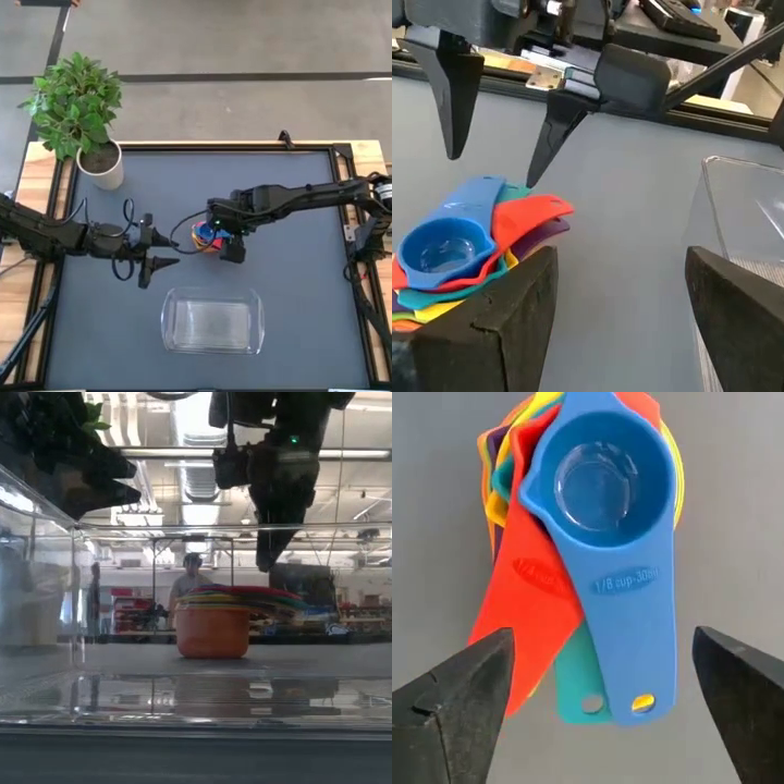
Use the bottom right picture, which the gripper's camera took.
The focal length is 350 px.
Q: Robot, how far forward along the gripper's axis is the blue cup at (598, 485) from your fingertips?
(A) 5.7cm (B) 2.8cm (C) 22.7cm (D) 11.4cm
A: A
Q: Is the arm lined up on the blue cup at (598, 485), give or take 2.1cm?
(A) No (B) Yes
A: A
